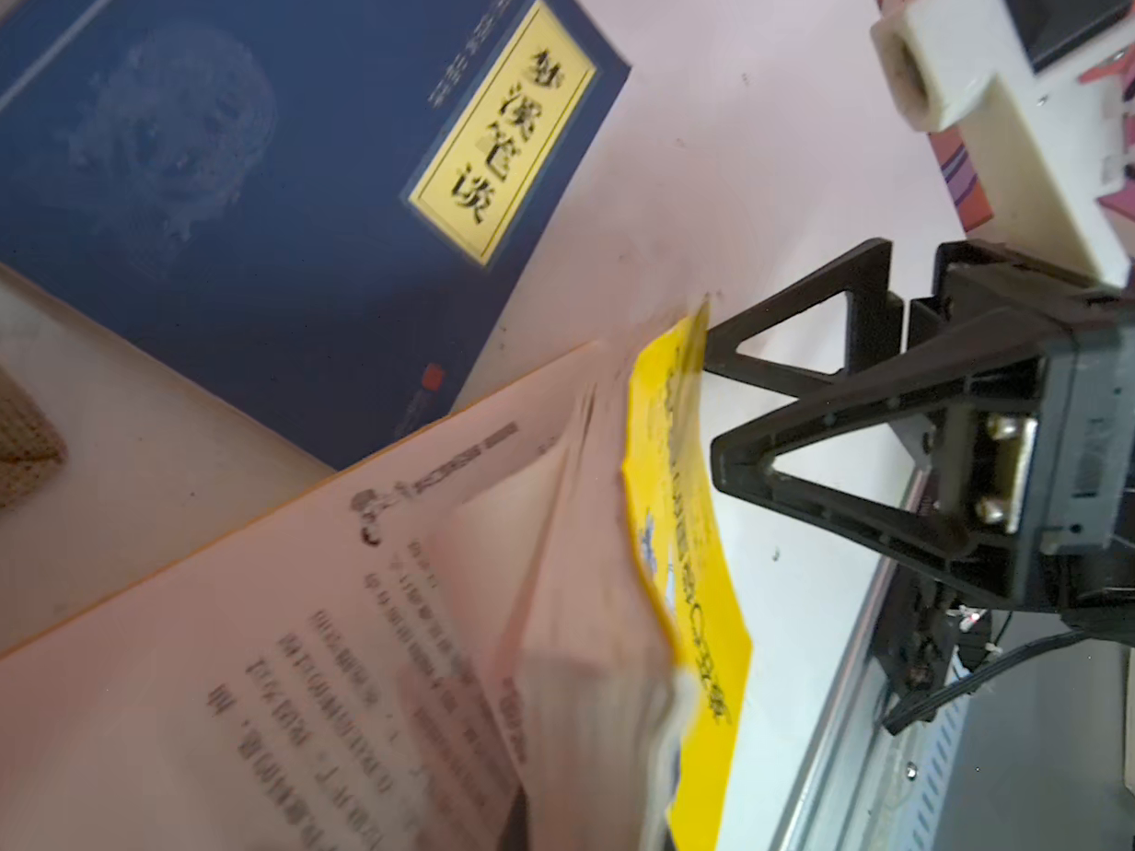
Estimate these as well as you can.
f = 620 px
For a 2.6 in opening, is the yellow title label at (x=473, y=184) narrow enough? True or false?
true

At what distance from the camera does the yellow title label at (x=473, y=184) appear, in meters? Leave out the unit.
0.205

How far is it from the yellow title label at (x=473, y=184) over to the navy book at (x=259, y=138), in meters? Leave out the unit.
0.065

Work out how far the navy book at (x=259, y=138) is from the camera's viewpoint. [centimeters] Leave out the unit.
16.7

